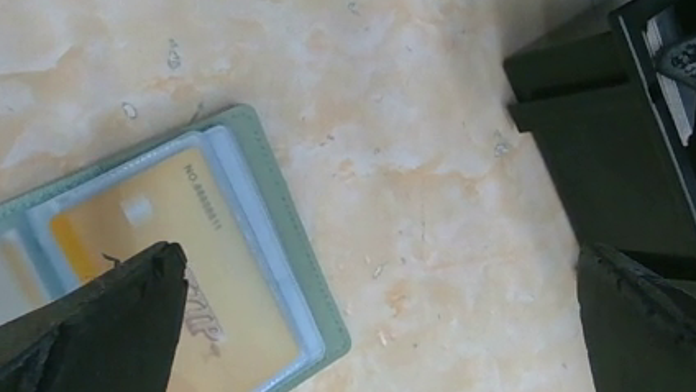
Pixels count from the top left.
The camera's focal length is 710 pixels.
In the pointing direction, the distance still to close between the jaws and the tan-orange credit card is 0.06 m.
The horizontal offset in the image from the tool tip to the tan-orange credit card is 0.07 m left.
